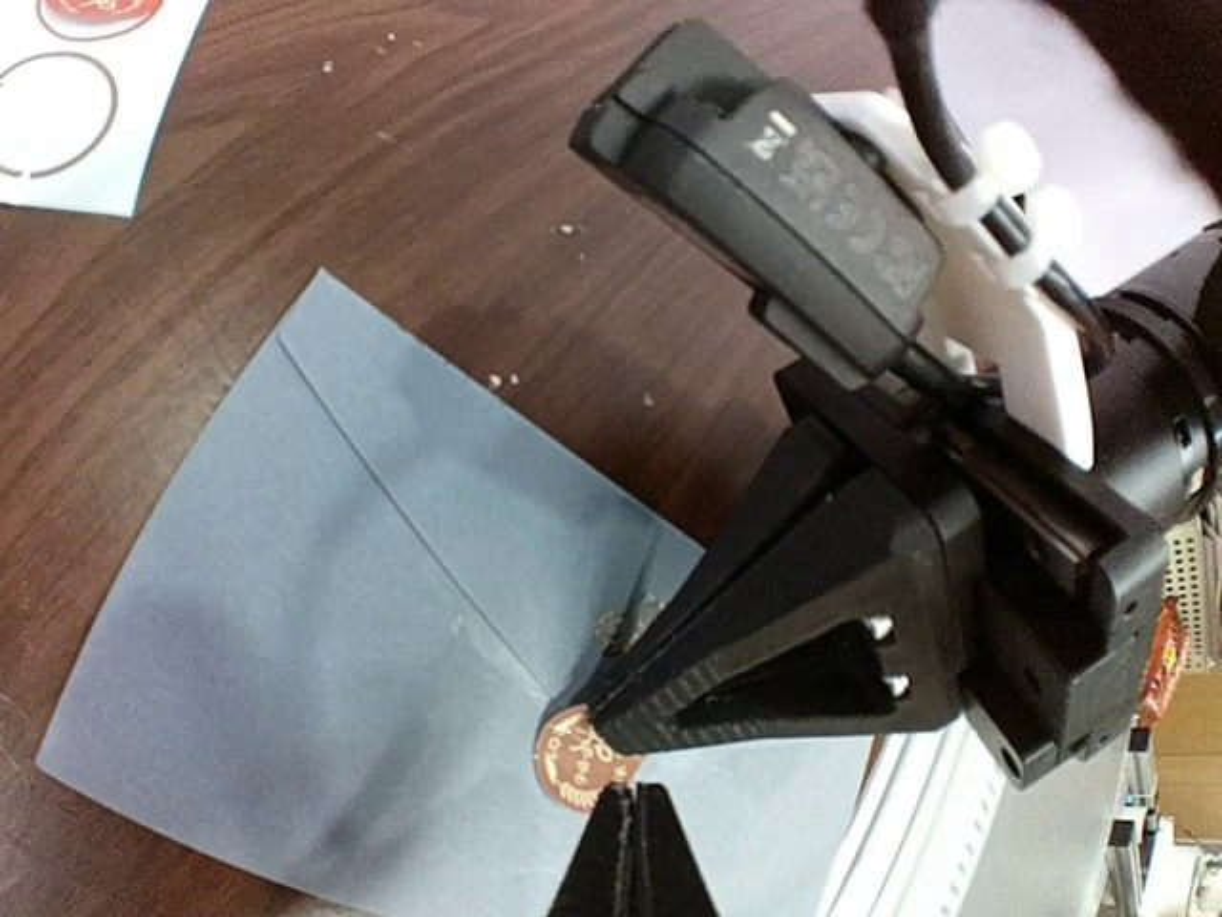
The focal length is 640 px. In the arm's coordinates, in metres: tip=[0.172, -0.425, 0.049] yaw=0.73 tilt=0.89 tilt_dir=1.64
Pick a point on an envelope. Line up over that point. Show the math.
Envelope: pixel (363, 593)
Spot straight below the gripper: (509, 763)
Error right in the image ≈ -0.033 m
Error up in the image ≈ 0.035 m
Image right, in the arm's axes = (cos(yaw), sin(yaw)) = (cos(0.73), sin(0.73)) = (0.745, 0.667)
Image up, in the arm's axes = (-sin(yaw), cos(yaw)) = (-0.667, 0.745)
Move = error right × image right + error up × image up = -0.033 × (0.745, 0.667) + 0.035 × (-0.667, 0.745) = (-0.048, 0.004) m
Target = tip + move = (0.172, -0.425) + (-0.048, 0.004) = (0.124, -0.421) m
Distance to move = √((-0.048)² + 0.004²) = 0.048 m
Lined up before the move (within 0.02 m)? 0.048 ≥ 0.02, so no
